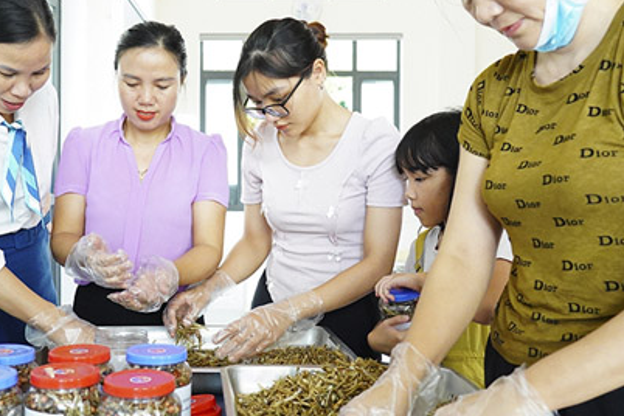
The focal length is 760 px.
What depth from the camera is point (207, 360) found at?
1.54 meters

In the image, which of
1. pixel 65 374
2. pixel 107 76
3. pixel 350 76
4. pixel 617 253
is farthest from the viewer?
pixel 350 76

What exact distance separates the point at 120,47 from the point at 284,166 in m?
0.55

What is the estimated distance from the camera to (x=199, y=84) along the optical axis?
320 inches

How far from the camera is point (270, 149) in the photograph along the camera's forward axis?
2.06m

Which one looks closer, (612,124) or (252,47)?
(612,124)

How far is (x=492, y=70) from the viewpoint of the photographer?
135cm

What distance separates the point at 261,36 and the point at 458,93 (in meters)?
6.45

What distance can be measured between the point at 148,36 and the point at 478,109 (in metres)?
0.98

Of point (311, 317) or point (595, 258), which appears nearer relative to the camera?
point (595, 258)

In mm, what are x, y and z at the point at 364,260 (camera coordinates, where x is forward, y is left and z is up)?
(1903, -127, -128)

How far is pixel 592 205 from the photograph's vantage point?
3.59ft

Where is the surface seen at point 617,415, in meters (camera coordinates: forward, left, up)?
(1.14, -0.44, -0.30)

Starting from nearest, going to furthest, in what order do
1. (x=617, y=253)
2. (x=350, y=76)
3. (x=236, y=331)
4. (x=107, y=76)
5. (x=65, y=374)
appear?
(x=65, y=374) → (x=617, y=253) → (x=236, y=331) → (x=107, y=76) → (x=350, y=76)

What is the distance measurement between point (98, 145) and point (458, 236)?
1.10m

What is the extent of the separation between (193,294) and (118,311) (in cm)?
28

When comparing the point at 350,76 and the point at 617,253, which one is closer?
the point at 617,253

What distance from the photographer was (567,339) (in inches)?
46.3

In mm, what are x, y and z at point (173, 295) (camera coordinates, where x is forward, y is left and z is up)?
(1920, 355, -223)

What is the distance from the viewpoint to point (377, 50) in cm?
825

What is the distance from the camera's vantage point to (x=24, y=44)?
1.58 meters

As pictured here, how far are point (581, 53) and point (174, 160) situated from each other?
3.90 ft

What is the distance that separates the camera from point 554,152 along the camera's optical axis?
113 cm
